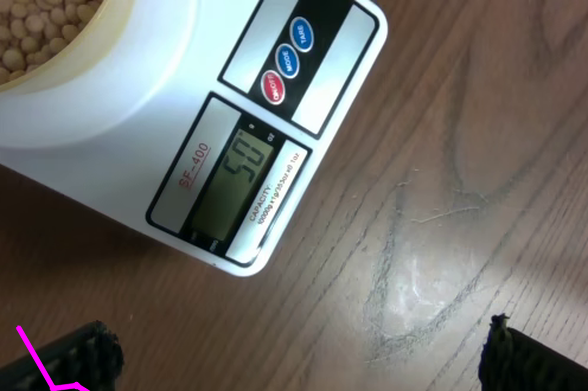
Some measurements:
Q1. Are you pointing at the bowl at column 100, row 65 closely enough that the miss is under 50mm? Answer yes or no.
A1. No.

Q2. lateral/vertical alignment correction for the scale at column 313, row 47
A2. Right 5mm, up 63mm.

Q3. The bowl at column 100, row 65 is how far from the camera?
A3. 153mm.

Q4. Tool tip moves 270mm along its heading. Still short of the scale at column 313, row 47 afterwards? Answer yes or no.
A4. No.

